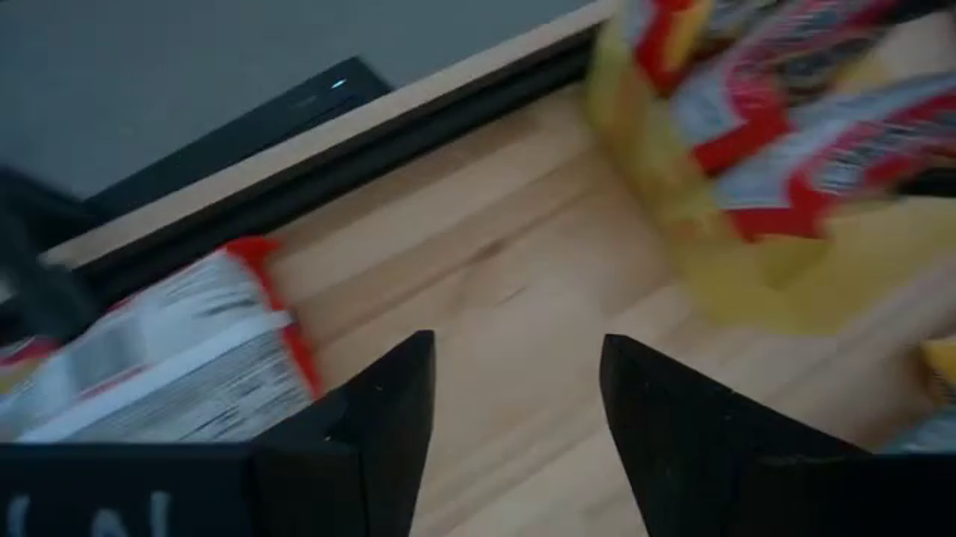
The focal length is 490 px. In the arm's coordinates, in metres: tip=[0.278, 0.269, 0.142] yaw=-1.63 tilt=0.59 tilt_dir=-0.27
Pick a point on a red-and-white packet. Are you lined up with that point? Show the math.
Red-and-white packet: pixel (874, 134)
Going straight down, the gripper lands at: (462, 373)
Gap right in the image ≈ 0.151 m
Gap up in the image ≈ 0.090 m
Image right, in the arm's axes = (cos(yaw), sin(yaw)) = (cos(-1.63), sin(-1.63)) = (-0.059, -0.998)
Image up, in the arm's axes = (-sin(yaw), cos(yaw)) = (0.998, -0.059)
Move = gap right × image right + gap up × image up = 0.151 × (-0.059, -0.998) + 0.090 × (0.998, -0.059) = (0.081, -0.156) m
Goal = tip + move = (0.278, 0.269) + (0.081, -0.156) = (0.359, 0.113) m
Length of the move = √(0.081² + (-0.156)²) = 0.176 m
Lined up (within 0.02 m)? 0.176 ≥ 0.02, so no
